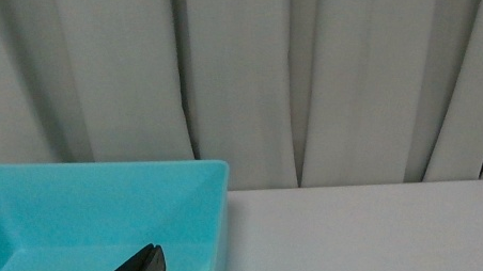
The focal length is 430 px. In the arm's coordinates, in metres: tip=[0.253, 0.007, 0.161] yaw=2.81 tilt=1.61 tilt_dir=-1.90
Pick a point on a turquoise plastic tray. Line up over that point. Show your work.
Turquoise plastic tray: at (39, 233)
Going straight down, the gripper lands: below the picture
Offset right in the picture ≈ -0.267 m
Offset up in the picture ≈ 0.276 m
Picture right, in the arm's axes = (cos(yaw), sin(yaw)) = (cos(2.81), sin(2.81)) = (-0.946, 0.326)
Picture up, in the arm's axes = (-sin(yaw), cos(yaw)) = (-0.326, -0.946)
Move = offset right * picture right + offset up * picture up = -0.267 * (-0.946, 0.326) + 0.276 * (-0.326, -0.946) = (0.163, -0.348) m
New position = tip + move = (0.253, 0.007) + (0.163, -0.348) = (0.416, -0.341) m
Distance to move = sqrt(0.163^2 + (-0.348)^2) = 0.384 m
Lined up before moving (within 0.02 m)? 0.384 >= 0.02, so no
